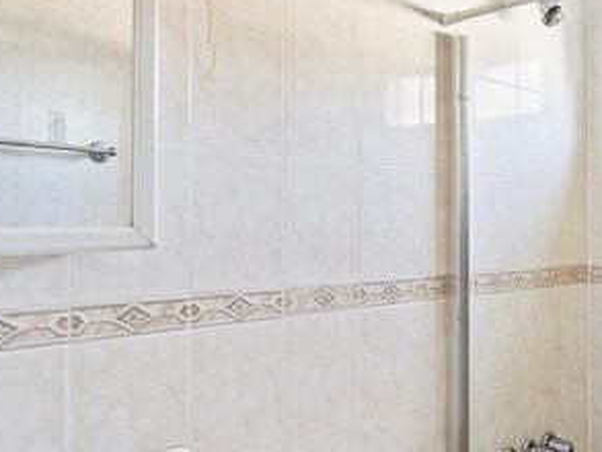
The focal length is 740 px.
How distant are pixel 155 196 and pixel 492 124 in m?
1.12

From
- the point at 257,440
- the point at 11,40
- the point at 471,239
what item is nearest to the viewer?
the point at 11,40

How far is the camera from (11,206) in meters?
1.15

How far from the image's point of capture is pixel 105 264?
1.31 m

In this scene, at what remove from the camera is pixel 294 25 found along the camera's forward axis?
1.57 metres

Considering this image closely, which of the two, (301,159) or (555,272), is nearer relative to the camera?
(301,159)

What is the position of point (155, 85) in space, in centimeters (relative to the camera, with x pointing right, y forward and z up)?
(-23, 125, 23)

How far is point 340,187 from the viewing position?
1649 mm

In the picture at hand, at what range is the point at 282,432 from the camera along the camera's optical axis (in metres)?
1.54

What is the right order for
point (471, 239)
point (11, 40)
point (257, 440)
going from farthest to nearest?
point (471, 239), point (257, 440), point (11, 40)

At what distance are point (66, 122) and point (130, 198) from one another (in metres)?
0.15

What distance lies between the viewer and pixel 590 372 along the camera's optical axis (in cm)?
238

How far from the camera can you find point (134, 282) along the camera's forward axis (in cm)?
134

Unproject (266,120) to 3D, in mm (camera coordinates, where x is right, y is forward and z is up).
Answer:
(-65, 1515, 212)

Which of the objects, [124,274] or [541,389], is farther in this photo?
[541,389]

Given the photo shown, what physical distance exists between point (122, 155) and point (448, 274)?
0.95 metres

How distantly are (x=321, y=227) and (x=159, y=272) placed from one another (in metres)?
0.39

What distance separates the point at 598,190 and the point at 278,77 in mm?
1345

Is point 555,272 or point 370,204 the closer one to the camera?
point 370,204

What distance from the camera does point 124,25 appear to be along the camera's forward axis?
4.08ft

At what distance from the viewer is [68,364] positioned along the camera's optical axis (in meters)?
1.27

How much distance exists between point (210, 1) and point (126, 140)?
1.17ft

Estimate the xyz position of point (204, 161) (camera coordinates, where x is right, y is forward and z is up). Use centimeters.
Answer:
(-17, 142, 12)
